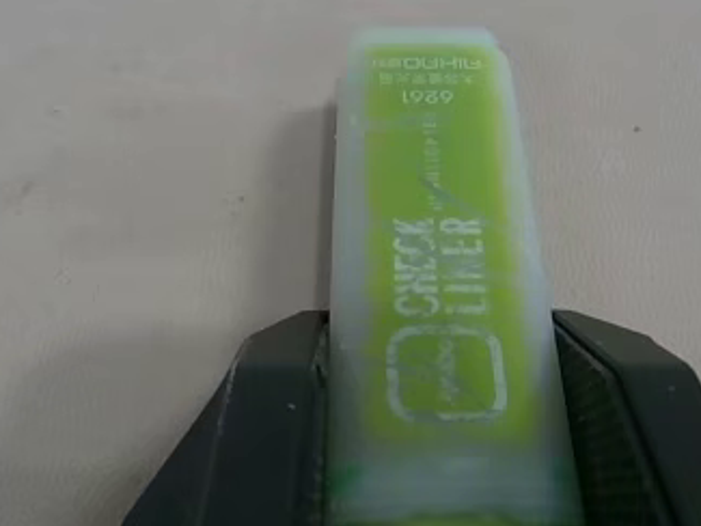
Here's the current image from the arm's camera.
**Question:** How far away does the highlighter at (434, 309) sit from the point where this was shot? Use centimeters. Return JSON.
**Answer:** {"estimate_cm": 9.5}

**Question:** How far away does the spot at (98, 100) sit from the point where this was shot? Use centimeters. Return JSON.
**Answer:** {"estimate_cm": 14.5}

**Question:** How far away does the spot at (449, 188) sit from the point where this was shot? Use centimeters. Return JSON.
**Answer:** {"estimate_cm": 10.9}

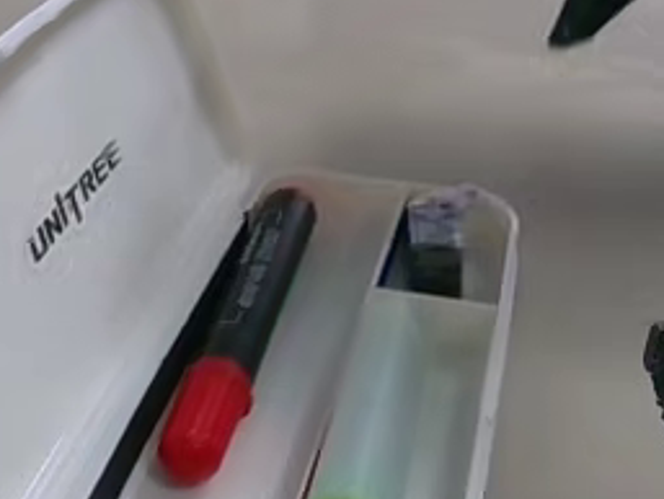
**Question:** How far away does the red marker at (228, 339) sit from the point where this was shot? Use centimeters. Return JSON.
**Answer:** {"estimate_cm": 28.0}

**Question:** How far away does the spot at (127, 140) sit from the point where this was shot? Use centimeters. Return JSON.
**Answer:** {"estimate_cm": 29.7}

**Question:** How far away does the spot at (24, 146) sit from the point where this was shot? Use centimeters. Return JSON.
**Answer:** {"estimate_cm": 25.3}

